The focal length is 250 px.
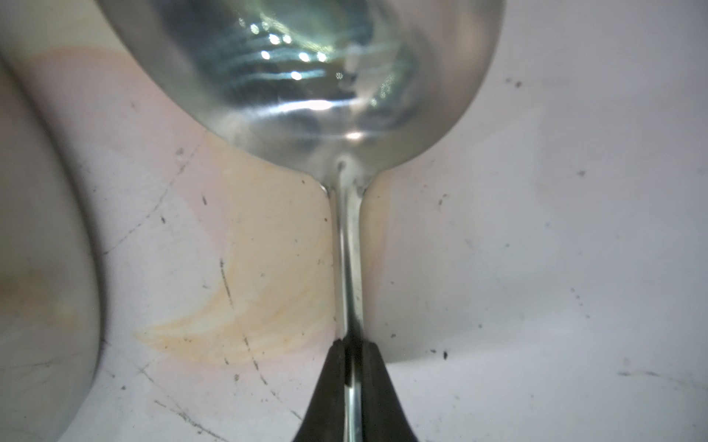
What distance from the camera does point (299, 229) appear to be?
9.0cm

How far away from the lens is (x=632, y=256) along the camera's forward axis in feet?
0.256

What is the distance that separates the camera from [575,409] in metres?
0.092

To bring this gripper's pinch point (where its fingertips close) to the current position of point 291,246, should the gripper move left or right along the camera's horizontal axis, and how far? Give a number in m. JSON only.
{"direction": "left", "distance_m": 0.023}

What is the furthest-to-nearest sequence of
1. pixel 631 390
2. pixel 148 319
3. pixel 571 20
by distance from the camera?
pixel 148 319 → pixel 631 390 → pixel 571 20

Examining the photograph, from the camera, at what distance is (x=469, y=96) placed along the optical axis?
0.074m

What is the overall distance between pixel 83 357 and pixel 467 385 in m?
0.158

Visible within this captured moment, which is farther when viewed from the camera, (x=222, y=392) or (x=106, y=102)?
(x=222, y=392)

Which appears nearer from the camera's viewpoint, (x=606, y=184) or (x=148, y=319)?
(x=606, y=184)

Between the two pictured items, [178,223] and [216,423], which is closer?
[178,223]

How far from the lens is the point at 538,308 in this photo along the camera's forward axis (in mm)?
85

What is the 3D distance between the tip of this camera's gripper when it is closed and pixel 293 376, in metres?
0.030

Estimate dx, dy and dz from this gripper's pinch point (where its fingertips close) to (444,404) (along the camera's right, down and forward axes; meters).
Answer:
(0.037, 0.019, 0.003)

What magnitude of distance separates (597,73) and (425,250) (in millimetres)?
67

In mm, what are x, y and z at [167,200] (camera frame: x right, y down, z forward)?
(-70, -6, 95)

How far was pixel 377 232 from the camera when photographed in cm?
8.7

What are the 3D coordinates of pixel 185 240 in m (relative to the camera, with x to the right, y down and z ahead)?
(-0.065, 0.009, 0.098)

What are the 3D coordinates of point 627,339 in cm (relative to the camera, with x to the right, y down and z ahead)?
(9.4, 3.9, 8.4)

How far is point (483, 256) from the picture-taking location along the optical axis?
3.30 inches

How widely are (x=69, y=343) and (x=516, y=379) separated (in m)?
0.172

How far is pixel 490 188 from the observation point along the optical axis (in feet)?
0.260

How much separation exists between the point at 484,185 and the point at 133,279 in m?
0.141

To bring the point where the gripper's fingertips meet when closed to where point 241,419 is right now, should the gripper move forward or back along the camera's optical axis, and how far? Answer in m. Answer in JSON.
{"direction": "forward", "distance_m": 0.019}

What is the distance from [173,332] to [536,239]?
14.7 centimetres

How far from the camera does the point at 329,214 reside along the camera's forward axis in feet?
0.288

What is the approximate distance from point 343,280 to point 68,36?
0.124 metres

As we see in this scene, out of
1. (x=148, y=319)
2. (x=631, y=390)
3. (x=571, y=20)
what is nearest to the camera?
(x=571, y=20)
